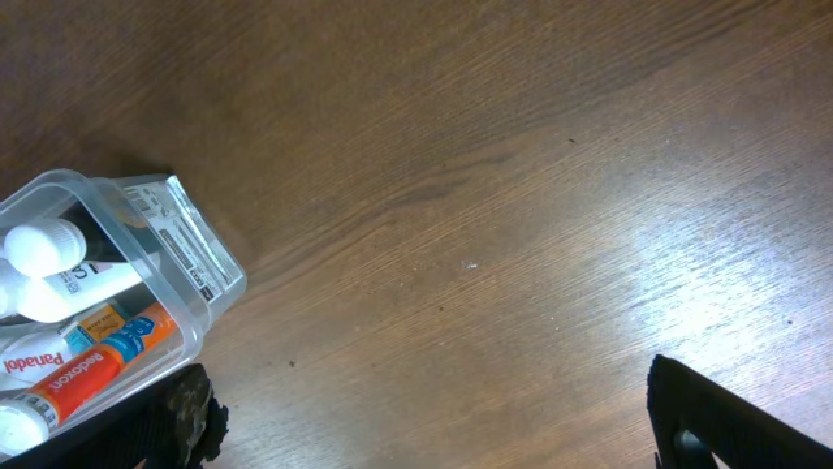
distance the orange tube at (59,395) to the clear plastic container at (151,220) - 0.114 m
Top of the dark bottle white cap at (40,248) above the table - 0.118 m
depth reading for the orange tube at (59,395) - 0.247 m
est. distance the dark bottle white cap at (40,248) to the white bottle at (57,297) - 0.044 m
